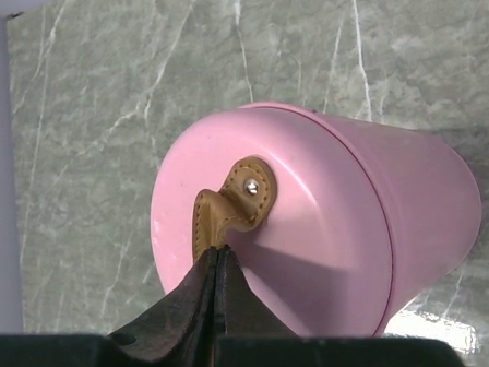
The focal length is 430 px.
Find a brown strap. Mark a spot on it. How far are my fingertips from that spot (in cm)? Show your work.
Where the fingertips would meet: at (218, 259), depth ≈ 14.9 cm
Brown strap: at (239, 208), depth ≈ 14.1 cm
Ahead = object depth - fingertip depth = 14.1 - 14.9 = -0.8 cm
Right of the fingertips ≈ 0.7 cm
Down from the fingertips ≈ -1.8 cm
Distance = sqrt(ahead^2 + right^2 + down^2) = sqrt((-0.8)^2 + 0.7^2 + (-1.8)^2) = 2.1 cm
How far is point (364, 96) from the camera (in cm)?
29.8
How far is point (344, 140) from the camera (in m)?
0.148
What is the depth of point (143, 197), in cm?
46.0
